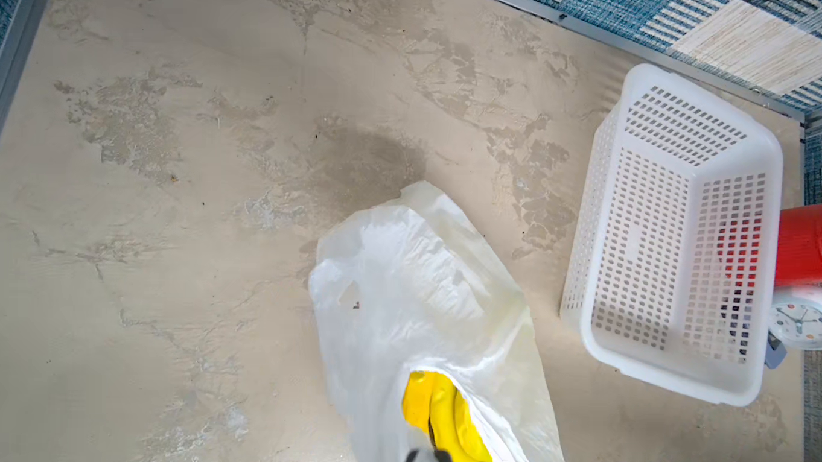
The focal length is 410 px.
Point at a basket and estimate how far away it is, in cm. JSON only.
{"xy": [672, 258], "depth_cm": 60.6}
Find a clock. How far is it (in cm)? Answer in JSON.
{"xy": [813, 323], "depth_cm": 59.1}
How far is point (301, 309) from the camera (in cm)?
45.4
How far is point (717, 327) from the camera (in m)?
0.55
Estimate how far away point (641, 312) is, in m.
0.58
